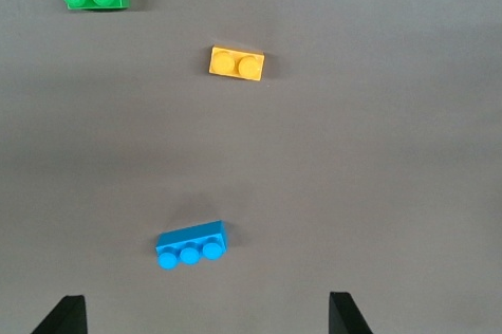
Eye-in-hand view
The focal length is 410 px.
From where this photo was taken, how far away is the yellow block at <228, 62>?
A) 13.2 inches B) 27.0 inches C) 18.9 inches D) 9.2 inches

C

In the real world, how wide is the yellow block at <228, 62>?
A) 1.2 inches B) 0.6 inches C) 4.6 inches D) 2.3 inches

A

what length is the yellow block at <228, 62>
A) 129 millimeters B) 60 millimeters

B

